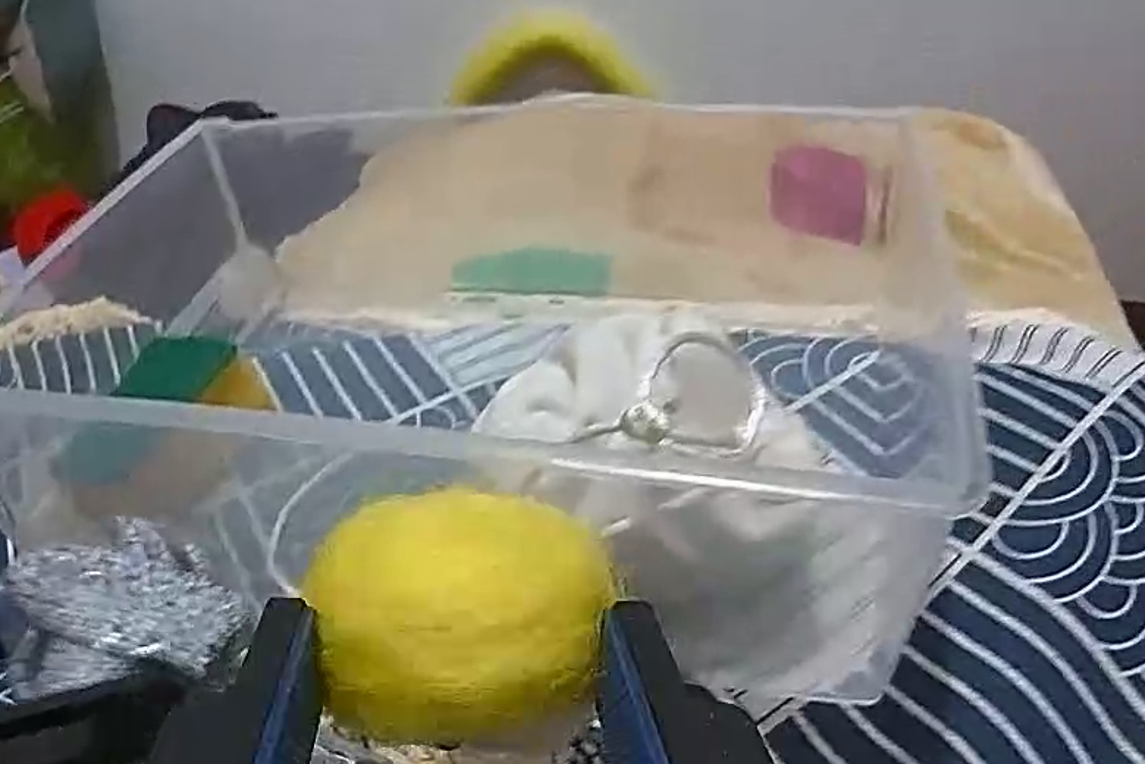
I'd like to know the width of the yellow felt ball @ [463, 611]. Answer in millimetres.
Roughly 38 millimetres.

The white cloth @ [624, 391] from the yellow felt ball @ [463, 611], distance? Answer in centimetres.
Roughly 9.9 centimetres.

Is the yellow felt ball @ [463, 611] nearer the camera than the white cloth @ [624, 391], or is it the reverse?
The yellow felt ball.

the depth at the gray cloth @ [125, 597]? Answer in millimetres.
Roughly 184 millimetres.

